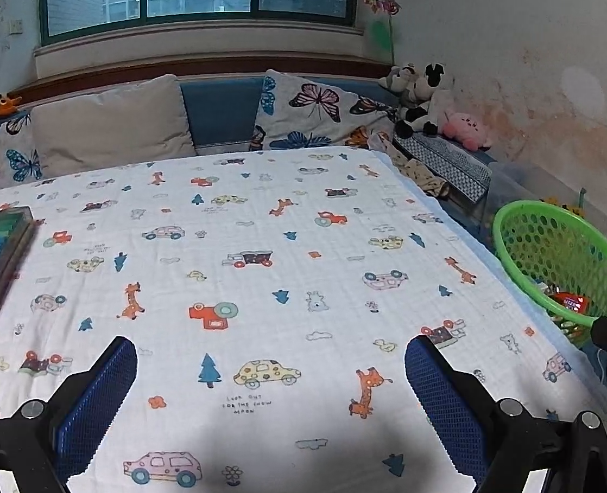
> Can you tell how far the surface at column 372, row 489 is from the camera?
That's 0.179 m.
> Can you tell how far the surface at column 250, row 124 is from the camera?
That's 1.261 m.
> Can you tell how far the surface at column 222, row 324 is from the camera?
That's 0.288 m.
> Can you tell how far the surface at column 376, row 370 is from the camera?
That's 0.263 m.
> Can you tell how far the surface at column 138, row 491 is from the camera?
That's 0.156 m.
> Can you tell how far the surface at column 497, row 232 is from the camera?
That's 0.424 m.
